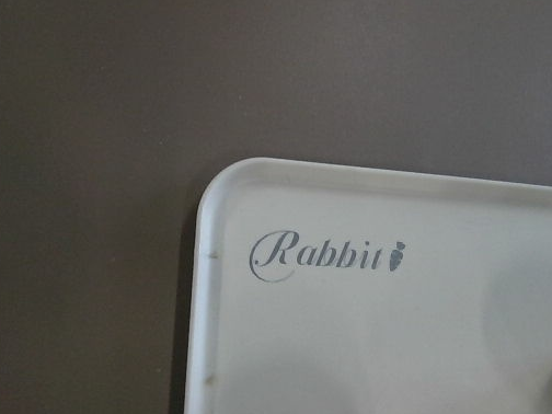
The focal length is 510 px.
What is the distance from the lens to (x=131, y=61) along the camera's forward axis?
0.904 feet

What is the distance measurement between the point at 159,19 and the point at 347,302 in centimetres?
18.9

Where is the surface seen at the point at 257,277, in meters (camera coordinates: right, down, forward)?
(-0.010, 0.037, 0.268)

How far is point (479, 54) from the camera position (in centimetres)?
32.8

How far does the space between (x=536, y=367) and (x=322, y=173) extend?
165mm

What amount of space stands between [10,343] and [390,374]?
191 millimetres

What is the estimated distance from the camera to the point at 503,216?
1.010 feet

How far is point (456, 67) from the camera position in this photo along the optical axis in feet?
1.058

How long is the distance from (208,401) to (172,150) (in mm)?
129

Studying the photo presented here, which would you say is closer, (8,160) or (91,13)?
(8,160)

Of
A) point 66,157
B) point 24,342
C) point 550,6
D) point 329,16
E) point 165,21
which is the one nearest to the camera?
point 24,342

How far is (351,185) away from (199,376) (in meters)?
0.129

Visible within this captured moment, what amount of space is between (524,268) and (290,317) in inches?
5.71

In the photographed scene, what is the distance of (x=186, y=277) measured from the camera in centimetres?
26.1

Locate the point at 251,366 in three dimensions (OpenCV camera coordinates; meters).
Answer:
(-0.013, 0.081, 0.259)

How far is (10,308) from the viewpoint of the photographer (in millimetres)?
239

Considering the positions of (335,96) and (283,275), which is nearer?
(283,275)

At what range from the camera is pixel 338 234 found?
282mm

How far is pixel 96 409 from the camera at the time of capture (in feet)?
0.787

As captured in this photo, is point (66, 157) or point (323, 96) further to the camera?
point (323, 96)

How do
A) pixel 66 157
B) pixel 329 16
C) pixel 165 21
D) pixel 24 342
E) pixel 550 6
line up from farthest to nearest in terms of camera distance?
1. pixel 550 6
2. pixel 329 16
3. pixel 165 21
4. pixel 66 157
5. pixel 24 342

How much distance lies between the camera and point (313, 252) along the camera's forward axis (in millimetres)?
277

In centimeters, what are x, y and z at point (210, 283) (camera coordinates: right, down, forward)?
(-3.3, 3.9, 26.1)
